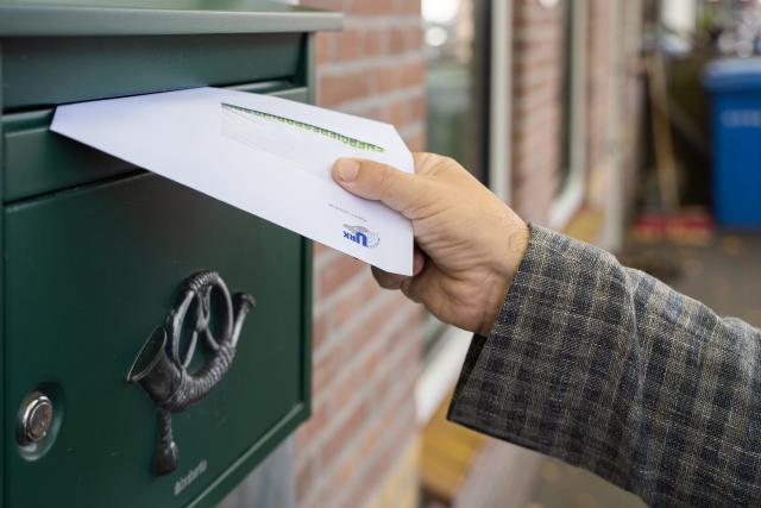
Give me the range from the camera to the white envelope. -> 0.696m
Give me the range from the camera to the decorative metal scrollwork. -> 0.718m
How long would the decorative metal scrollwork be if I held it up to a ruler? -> 0.099m
